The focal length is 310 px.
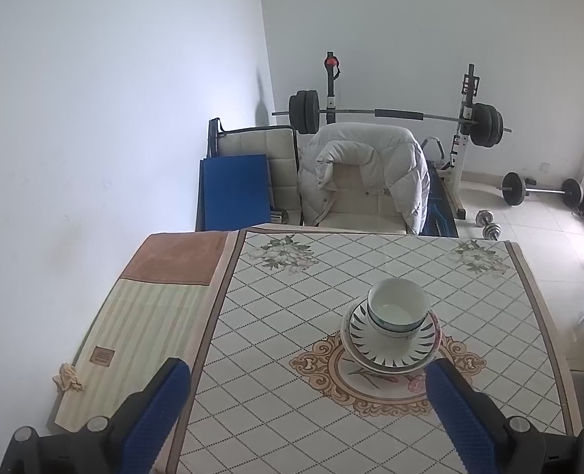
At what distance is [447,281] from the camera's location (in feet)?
2.203

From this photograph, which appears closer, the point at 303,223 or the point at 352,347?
the point at 352,347

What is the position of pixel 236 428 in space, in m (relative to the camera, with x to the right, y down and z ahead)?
(-0.105, 0.343, 0.463)

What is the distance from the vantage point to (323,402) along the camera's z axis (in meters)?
0.490

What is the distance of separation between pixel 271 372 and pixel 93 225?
23.84 inches

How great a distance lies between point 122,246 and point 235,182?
60.8cm

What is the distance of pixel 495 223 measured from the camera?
1.736m

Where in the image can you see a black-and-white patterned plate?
(391, 344)

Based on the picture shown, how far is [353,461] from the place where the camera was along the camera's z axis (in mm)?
395

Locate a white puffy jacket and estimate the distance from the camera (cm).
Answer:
(364, 169), 126.0 cm

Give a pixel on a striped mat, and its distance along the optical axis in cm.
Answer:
[140,312], 70.2 cm

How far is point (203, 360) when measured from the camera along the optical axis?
0.585m

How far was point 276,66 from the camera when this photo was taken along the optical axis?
2.119 meters

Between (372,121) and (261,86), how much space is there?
840 mm

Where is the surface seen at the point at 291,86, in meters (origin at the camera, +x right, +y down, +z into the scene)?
(-0.017, -1.206, 2.204)

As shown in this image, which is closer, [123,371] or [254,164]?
[123,371]

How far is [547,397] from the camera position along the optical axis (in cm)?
39.0

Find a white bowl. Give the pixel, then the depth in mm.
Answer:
(398, 306), 548 mm

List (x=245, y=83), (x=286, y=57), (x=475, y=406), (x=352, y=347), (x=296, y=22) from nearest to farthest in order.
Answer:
(x=475, y=406) → (x=352, y=347) → (x=245, y=83) → (x=296, y=22) → (x=286, y=57)

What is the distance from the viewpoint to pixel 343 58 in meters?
1.978

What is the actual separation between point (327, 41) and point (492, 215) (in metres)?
1.821

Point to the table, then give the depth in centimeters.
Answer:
[304,411], 47.9 centimeters
